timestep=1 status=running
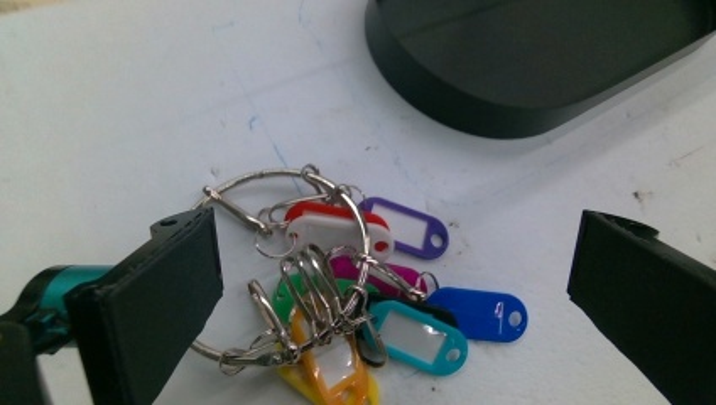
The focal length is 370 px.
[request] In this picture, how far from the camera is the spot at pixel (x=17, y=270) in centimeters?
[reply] roughly 15.1 cm
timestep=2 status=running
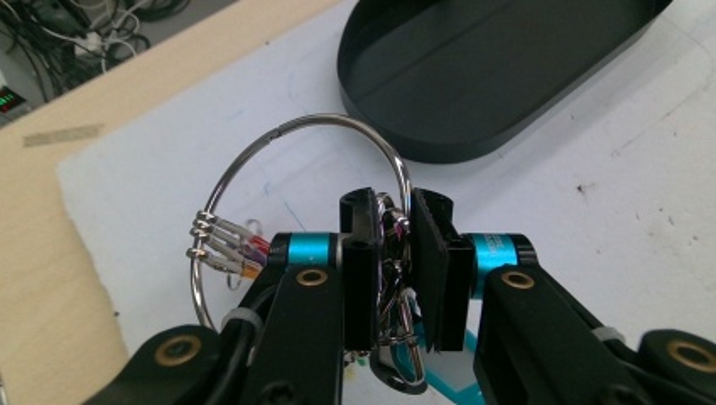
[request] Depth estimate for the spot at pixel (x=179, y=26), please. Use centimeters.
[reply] roughly 119.3 cm
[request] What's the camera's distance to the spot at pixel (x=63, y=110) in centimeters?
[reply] roughly 32.0 cm
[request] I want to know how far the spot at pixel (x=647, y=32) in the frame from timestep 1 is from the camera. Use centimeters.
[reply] roughly 26.3 cm
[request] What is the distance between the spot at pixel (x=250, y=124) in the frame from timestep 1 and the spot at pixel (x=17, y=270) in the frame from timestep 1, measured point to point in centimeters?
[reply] roughly 11.7 cm
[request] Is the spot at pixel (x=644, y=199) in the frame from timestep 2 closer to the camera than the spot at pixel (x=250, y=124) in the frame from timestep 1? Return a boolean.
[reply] false
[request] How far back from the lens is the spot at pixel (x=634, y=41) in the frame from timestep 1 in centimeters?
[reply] roughly 25.7 cm
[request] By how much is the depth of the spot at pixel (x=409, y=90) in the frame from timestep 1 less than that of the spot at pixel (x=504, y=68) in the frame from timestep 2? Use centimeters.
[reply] 8.5 cm
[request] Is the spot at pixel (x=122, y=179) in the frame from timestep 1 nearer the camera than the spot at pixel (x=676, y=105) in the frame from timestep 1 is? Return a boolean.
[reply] true
